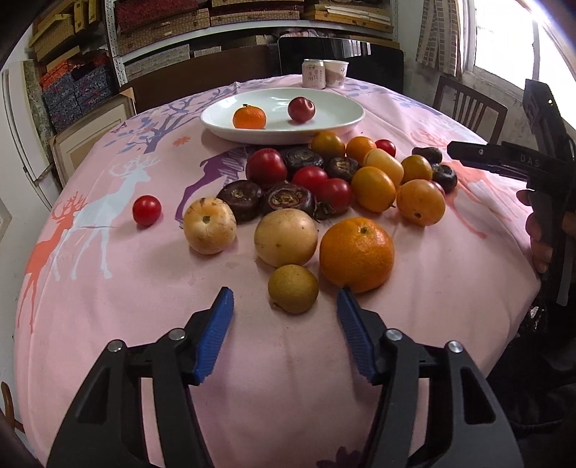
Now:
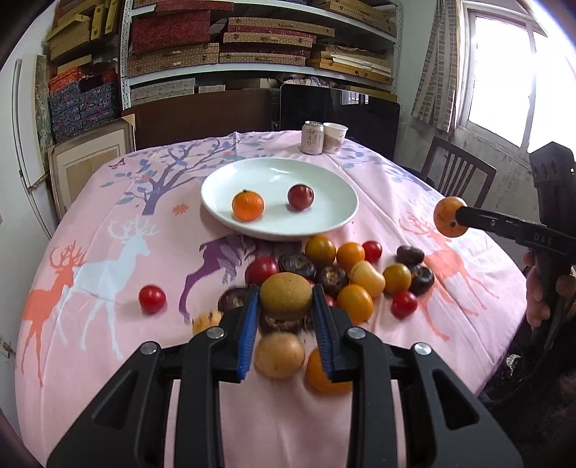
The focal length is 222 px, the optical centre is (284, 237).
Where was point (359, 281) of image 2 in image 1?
[374, 164]
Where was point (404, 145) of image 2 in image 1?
[412, 92]
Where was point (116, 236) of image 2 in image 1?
[117, 175]
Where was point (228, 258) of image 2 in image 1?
[230, 167]
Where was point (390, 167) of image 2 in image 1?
[397, 96]
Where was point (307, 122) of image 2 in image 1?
[306, 60]
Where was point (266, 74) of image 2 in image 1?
[262, 31]
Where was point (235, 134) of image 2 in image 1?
[235, 83]
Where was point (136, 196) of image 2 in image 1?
[137, 143]
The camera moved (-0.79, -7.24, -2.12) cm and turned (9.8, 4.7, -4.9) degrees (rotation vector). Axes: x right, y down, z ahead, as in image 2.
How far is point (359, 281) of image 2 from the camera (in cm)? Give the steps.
In image 1: (374, 164)
Lens distortion: too large to triangulate
Estimated depth ≈ 22.0 cm
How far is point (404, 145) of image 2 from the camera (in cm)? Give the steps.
In image 1: (412, 92)
Lens distortion: too large to triangulate
Estimated depth ≈ 150.9 cm
